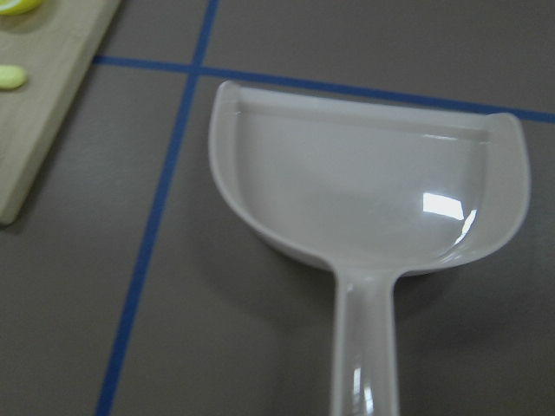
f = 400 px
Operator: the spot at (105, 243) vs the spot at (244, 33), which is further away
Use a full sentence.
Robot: In this photo, of the spot at (105, 243) and the spot at (244, 33), the more distant one is the spot at (244, 33).
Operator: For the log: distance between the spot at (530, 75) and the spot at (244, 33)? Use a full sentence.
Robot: A straight line from the spot at (530, 75) to the spot at (244, 33) would be 260 millimetres long.
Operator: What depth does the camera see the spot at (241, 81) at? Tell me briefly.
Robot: The depth of the spot at (241, 81) is 363 millimetres.
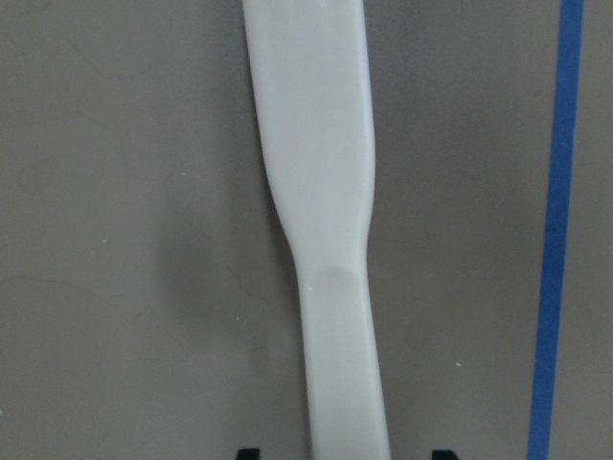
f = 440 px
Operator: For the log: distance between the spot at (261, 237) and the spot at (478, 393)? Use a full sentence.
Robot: A straight line from the spot at (261, 237) to the spot at (478, 393) would be 125 millimetres long.
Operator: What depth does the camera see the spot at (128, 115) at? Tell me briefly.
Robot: The depth of the spot at (128, 115) is 199 millimetres.
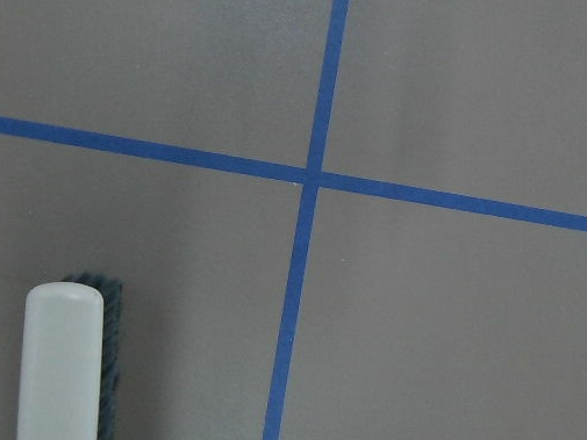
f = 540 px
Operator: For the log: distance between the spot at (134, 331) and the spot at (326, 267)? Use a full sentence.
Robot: A straight line from the spot at (134, 331) to the spot at (326, 267) would be 124 millimetres long.
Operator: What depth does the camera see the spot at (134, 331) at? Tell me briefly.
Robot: The depth of the spot at (134, 331) is 327 millimetres.
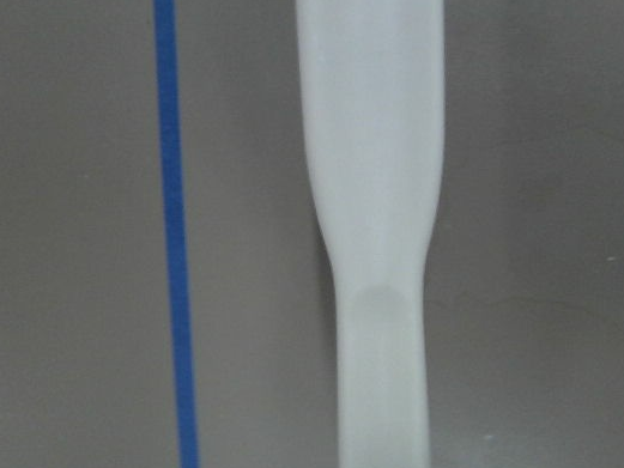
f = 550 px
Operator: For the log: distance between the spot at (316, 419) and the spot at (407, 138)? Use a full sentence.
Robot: A straight line from the spot at (316, 419) to the spot at (407, 138) would be 173 millimetres long.
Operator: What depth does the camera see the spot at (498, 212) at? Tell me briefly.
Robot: The depth of the spot at (498, 212) is 244 millimetres.
